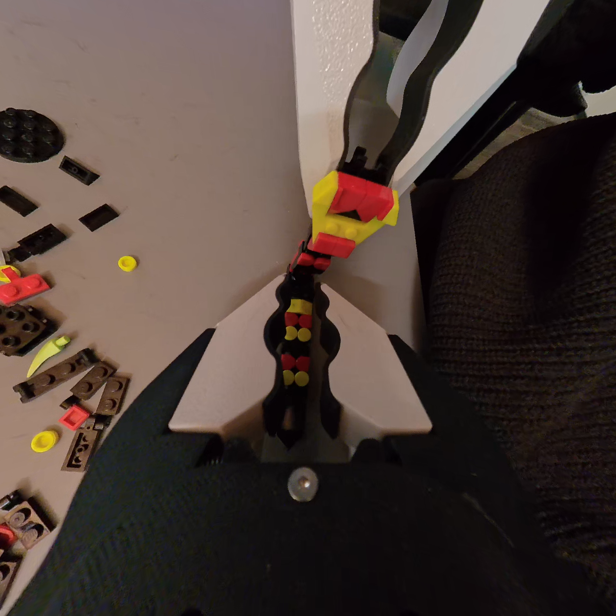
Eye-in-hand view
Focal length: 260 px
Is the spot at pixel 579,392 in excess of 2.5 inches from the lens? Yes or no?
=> yes
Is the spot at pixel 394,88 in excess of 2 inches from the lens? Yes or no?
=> yes
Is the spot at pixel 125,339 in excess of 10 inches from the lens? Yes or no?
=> no
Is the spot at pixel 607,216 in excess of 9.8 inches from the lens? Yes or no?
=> no
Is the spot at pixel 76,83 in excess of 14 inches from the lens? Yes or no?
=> no
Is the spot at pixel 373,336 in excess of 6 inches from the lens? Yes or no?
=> no
